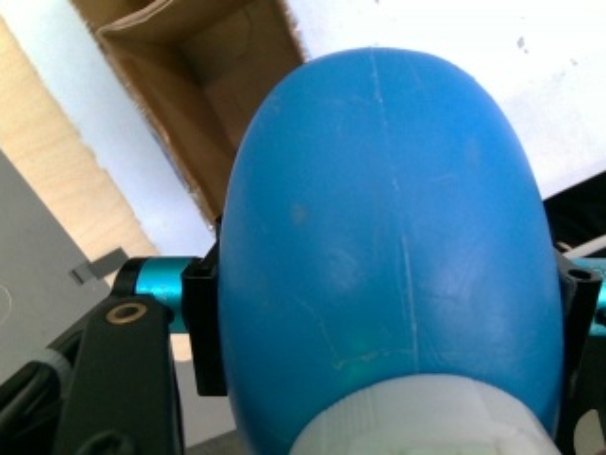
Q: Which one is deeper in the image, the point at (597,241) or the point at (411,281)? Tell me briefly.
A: The point at (597,241) lies farther out.
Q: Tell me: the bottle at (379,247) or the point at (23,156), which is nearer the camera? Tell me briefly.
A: The bottle at (379,247), I think.
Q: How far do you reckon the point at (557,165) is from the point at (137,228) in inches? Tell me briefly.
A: That's roughly 17.7 inches.
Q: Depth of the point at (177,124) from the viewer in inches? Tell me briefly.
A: I'd estimate 10.8 inches.
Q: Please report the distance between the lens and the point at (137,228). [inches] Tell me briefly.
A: Looks like 17.7 inches.
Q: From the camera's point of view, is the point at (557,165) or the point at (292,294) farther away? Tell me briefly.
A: The point at (557,165) sits farther back.
